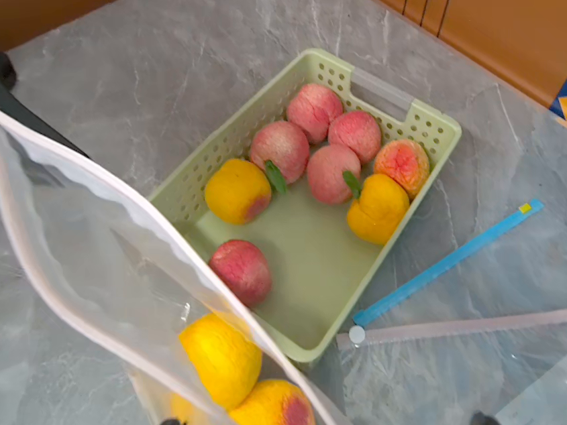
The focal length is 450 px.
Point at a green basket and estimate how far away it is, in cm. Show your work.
Pixel: (321, 260)
Opposite edges: (241, 108), (386, 253)
Size in pixels = sqrt((386 - 241)**2 + (253 - 108)**2) = 205 px
Actual size ~ 21.7 cm
Distance = focal length * actual size / size in pixels = 450 * 21.7 / 205 = 47.6 cm
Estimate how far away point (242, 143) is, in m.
0.51
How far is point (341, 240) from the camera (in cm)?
49.6
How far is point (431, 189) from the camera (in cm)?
54.5
